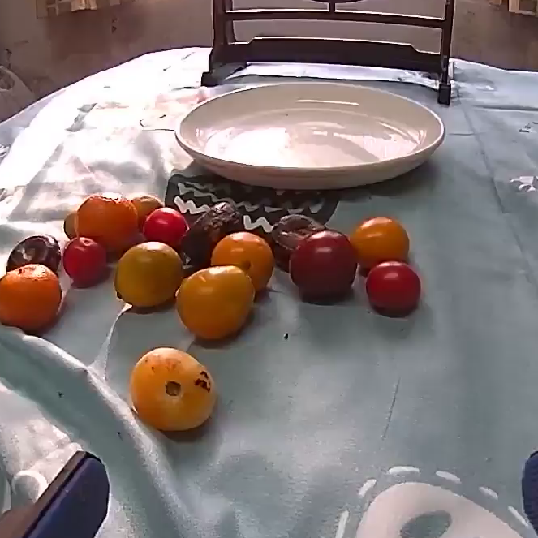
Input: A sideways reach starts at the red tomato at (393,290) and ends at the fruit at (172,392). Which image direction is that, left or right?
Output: left
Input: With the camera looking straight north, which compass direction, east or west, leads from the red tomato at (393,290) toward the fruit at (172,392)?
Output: west
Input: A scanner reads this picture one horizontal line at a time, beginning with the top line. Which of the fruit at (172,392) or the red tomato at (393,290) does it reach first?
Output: the red tomato
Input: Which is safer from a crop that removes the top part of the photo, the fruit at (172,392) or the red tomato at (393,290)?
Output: the fruit
